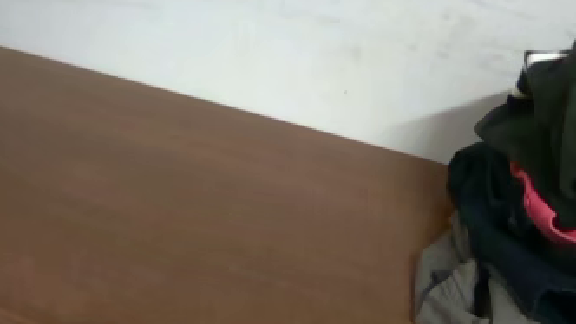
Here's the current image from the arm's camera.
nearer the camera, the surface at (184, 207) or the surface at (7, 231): the surface at (7, 231)
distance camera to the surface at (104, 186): 46.6 centimetres
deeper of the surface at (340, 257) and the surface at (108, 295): the surface at (340, 257)
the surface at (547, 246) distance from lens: 35.7 centimetres
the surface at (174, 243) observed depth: 41.2 centimetres
